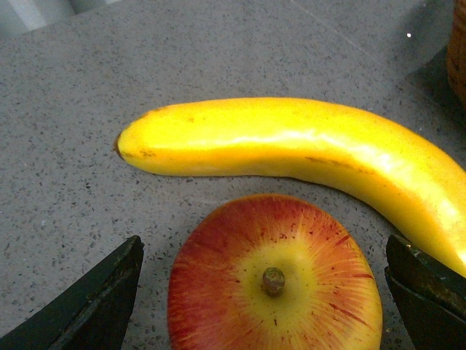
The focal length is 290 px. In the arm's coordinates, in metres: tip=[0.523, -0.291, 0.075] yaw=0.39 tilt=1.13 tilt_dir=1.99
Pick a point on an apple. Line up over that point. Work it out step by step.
Apple: pixel (274, 281)
Spot straight below the gripper: (258, 240)
Error right in the image: about 0.004 m
Error up in the image: about -0.018 m
Image right, in the arm's axes = (cos(yaw), sin(yaw)) = (cos(0.39), sin(0.39)) = (0.925, 0.380)
Image up, in the arm's axes = (-sin(yaw), cos(yaw)) = (-0.380, 0.925)
Move = error right * image right + error up * image up = 0.004 * (0.925, 0.380) + (-0.018) * (-0.380, 0.925) = (0.011, -0.015) m
Goal = tip + move = (0.523, -0.291) + (0.011, -0.015) = (0.534, -0.306) m
Distance to move = sqrt(0.011^2 + (-0.015)^2) = 0.019 m
Lined up already (within 0.02 m)? 0.019 < 0.02, so yes
